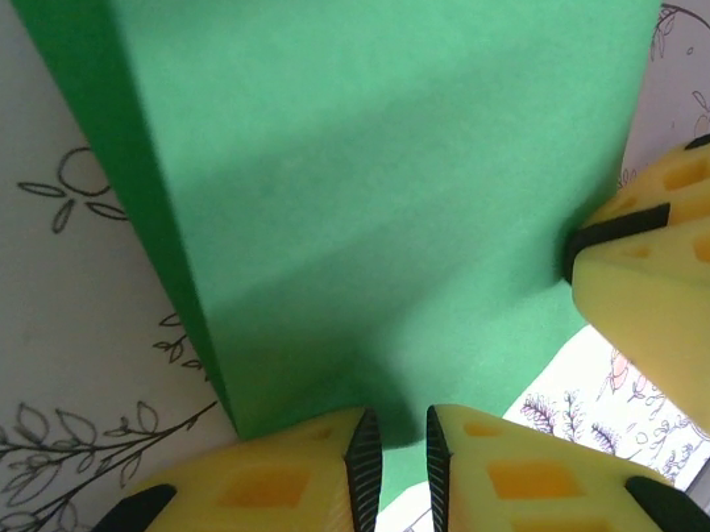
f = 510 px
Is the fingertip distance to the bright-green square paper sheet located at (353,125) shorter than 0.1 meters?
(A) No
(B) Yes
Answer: B
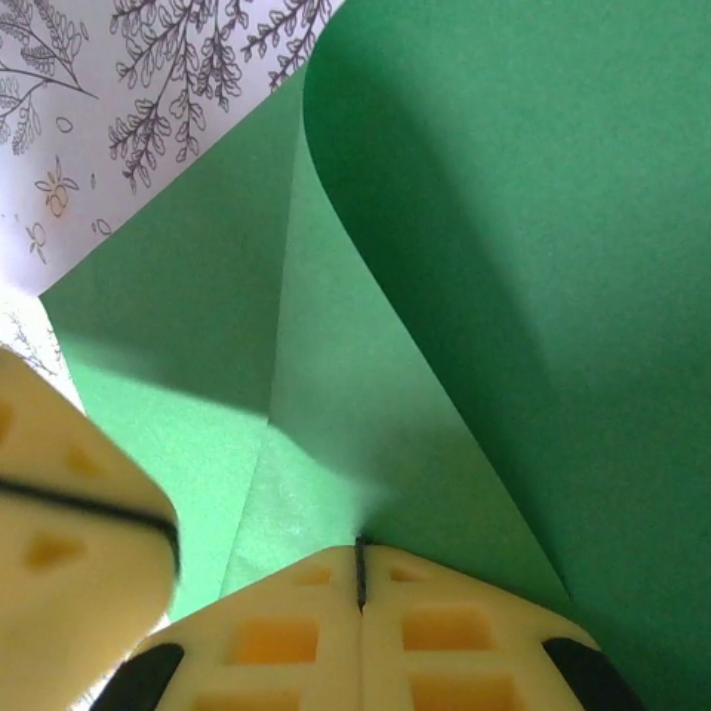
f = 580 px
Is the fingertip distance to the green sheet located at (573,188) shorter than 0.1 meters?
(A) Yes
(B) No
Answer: A
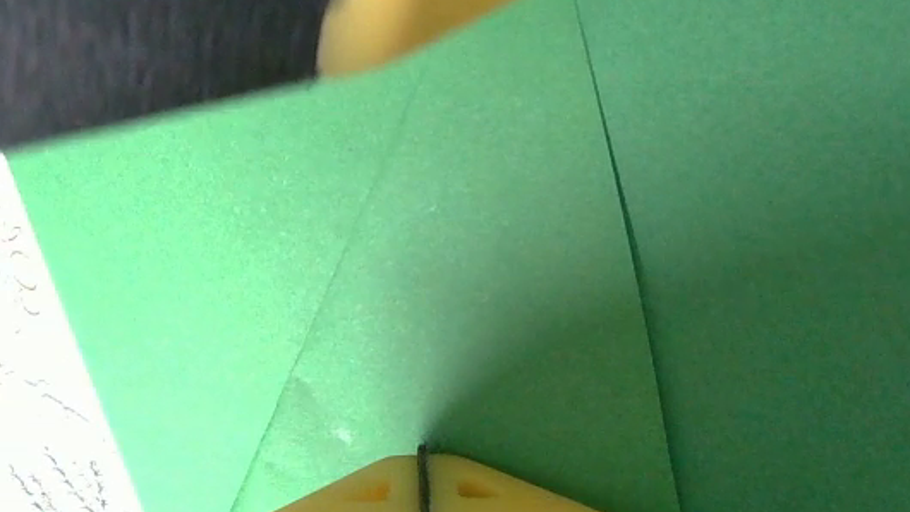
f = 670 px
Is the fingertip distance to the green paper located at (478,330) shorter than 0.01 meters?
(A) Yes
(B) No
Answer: B
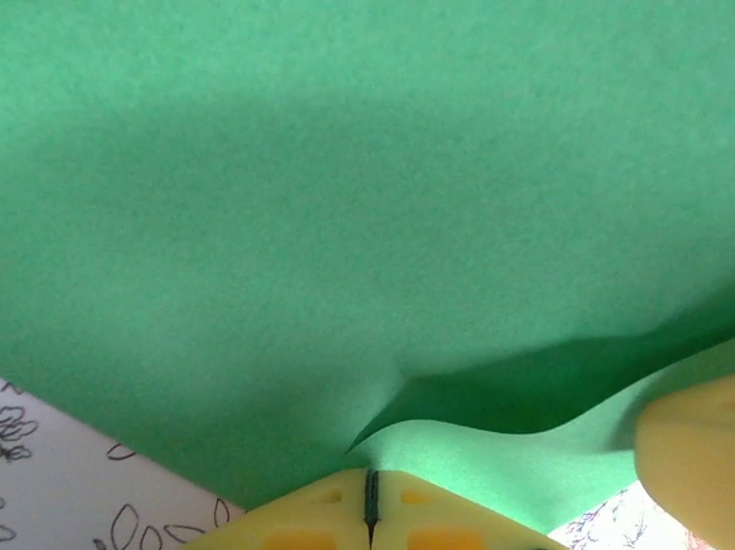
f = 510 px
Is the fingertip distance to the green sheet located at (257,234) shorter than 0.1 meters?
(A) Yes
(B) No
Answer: A
